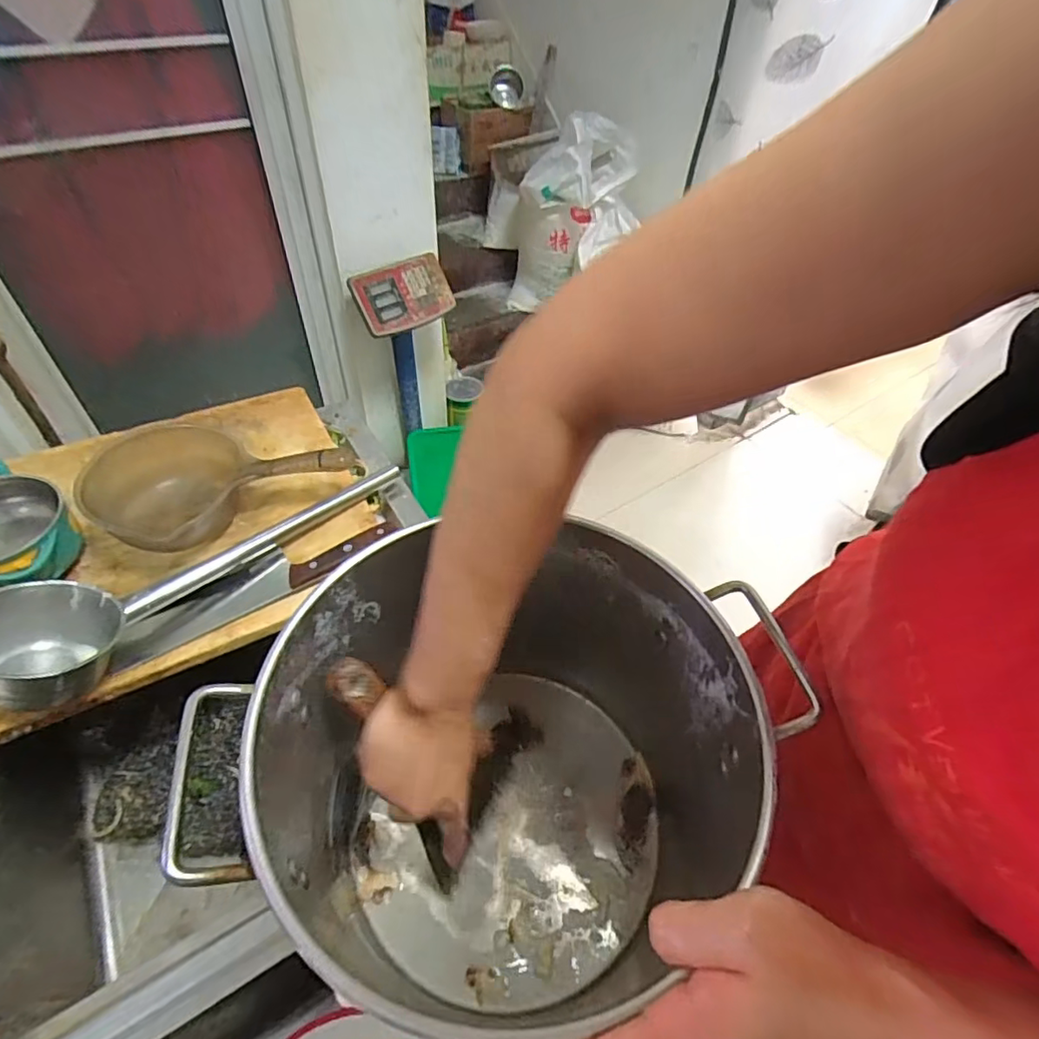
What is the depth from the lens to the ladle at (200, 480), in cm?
65.7
